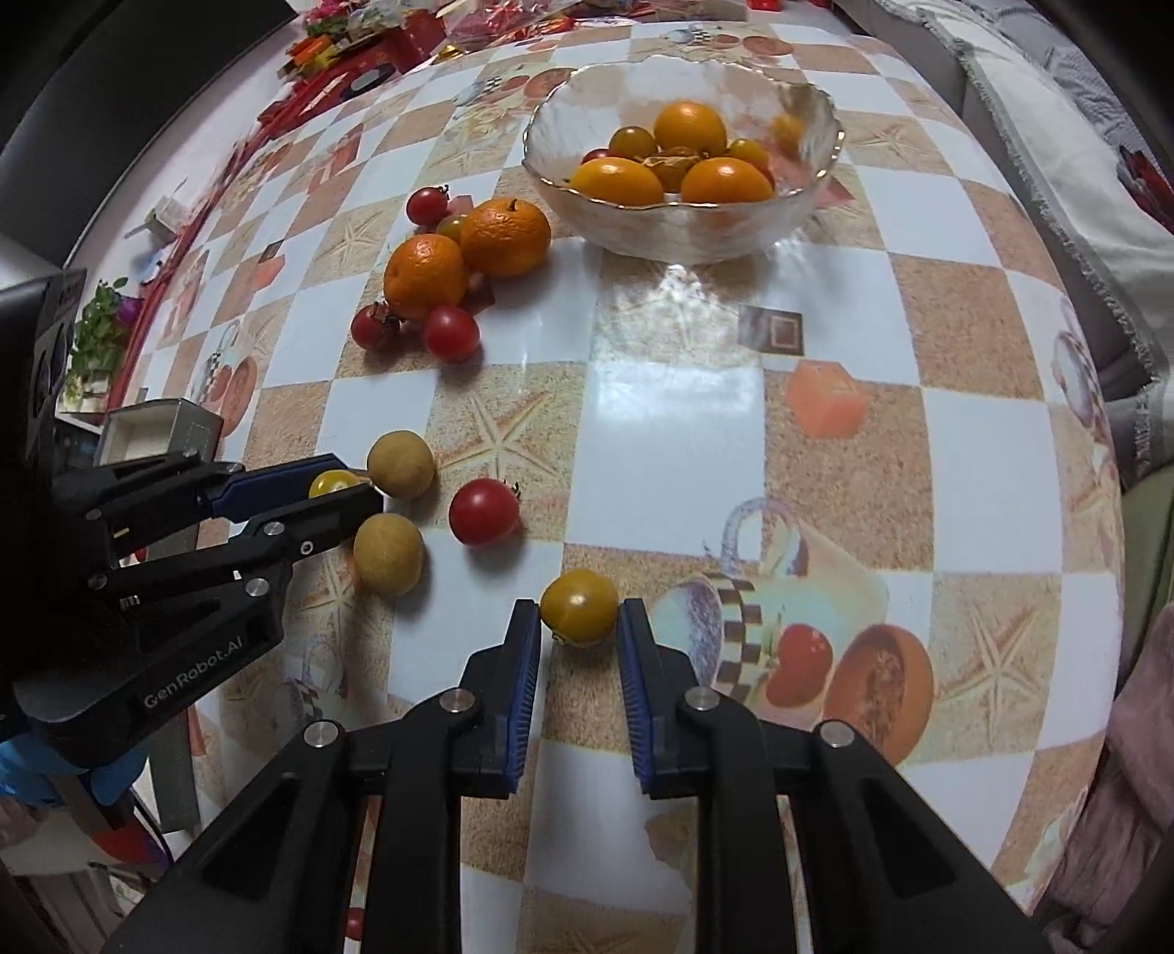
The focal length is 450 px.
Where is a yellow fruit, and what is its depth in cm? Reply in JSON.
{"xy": [401, 465], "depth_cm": 14.6}
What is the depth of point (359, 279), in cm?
20.2
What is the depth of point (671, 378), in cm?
14.9
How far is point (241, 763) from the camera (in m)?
0.163
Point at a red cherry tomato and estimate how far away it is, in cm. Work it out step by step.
Pixel: (483, 511)
Edge pixels: (450, 528), (514, 496)
Span in pixels = sqrt((514 - 450)^2 + (528 - 496)^2) = 72 px
True span ≈ 2.3 cm
Depth = focal length * true span / span in pixels = 450 * 2.3 / 72 = 14.4 cm
